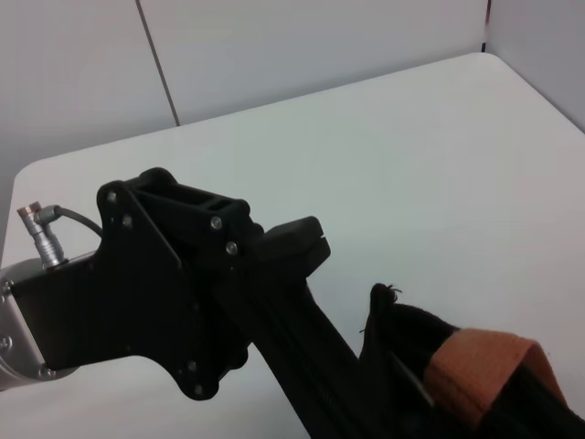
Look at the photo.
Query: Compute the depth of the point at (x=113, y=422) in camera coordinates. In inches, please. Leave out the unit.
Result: 15.9
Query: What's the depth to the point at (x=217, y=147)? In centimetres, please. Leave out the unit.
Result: 62.5
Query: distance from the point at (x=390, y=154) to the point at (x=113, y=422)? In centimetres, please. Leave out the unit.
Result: 36.4
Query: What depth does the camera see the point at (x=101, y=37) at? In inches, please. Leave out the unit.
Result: 23.4
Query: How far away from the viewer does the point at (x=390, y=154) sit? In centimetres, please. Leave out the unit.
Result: 58.4
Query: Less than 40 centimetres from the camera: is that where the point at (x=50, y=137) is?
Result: no
